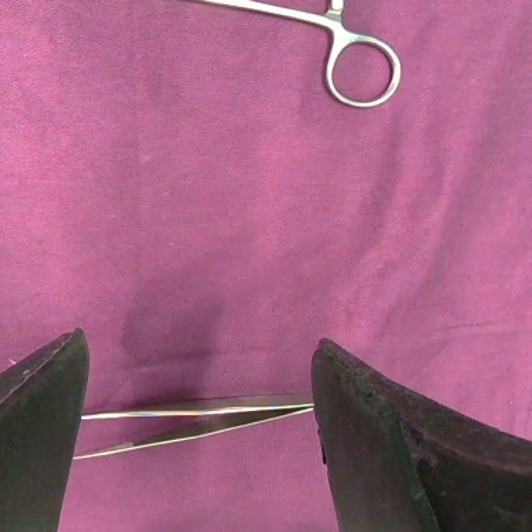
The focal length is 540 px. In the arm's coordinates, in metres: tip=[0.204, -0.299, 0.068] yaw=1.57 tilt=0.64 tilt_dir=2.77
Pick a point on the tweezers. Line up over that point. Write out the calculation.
Tweezers: at (220, 415)
Where the gripper would land: (161, 296)
Offset right in the image: about 0.023 m
Offset up in the image: about -0.051 m
Image right, in the arm's axes = (cos(yaw), sin(yaw)) = (cos(1.57), sin(1.57)) = (0.001, 1.000)
Image up, in the arm's axes = (-sin(yaw), cos(yaw)) = (-1.000, 0.001)
Move = offset right * image right + offset up * image up = 0.023 * (0.001, 1.000) + (-0.051) * (-1.000, 0.001) = (0.051, 0.023) m
Target = tip + move = (0.204, -0.299) + (0.051, 0.023) = (0.255, -0.276) m
Length of the move = sqrt(0.051^2 + 0.023^2) = 0.056 m
Lined up already (within 0.02 m)? 0.056 >= 0.02, so no
